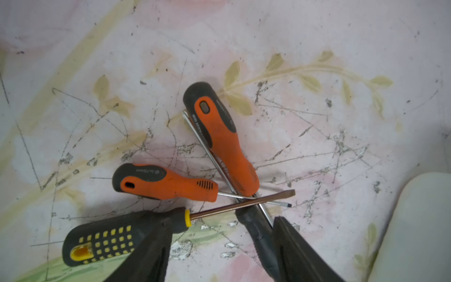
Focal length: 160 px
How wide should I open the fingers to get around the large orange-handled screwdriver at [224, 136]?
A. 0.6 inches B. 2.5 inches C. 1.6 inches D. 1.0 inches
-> D.
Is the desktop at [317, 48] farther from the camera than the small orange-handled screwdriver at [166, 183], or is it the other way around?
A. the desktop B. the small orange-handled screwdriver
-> A.
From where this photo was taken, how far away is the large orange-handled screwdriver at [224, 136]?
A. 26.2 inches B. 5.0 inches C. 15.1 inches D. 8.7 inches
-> B.
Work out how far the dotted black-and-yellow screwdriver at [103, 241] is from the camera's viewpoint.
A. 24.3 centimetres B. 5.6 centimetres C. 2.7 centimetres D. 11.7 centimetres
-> D.
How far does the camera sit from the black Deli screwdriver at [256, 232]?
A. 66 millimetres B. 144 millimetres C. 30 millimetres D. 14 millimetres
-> B.
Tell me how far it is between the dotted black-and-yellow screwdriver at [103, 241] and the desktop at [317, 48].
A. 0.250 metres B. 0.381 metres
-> A.
